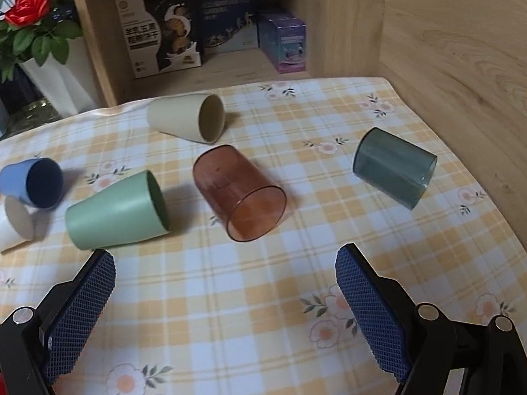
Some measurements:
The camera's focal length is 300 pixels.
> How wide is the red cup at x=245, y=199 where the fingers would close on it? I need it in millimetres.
61 mm
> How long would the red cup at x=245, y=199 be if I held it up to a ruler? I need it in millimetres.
106 mm
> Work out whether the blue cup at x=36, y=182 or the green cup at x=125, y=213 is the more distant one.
the blue cup
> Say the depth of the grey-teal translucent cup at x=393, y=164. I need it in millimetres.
298 mm
